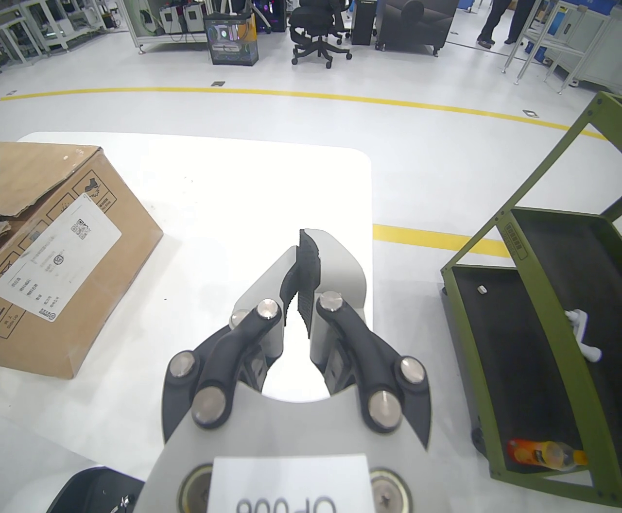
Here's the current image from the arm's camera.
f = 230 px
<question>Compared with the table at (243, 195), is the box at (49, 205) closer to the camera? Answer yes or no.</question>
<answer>Yes.</answer>
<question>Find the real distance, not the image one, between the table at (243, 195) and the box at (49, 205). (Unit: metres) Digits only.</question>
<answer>0.275</answer>
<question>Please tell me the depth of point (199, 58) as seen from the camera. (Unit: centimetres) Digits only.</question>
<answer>259.0</answer>
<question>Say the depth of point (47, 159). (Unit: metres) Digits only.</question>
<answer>0.257</answer>
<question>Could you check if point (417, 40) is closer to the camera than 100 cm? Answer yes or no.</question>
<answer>No.</answer>
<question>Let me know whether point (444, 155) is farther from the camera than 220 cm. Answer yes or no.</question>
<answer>No.</answer>
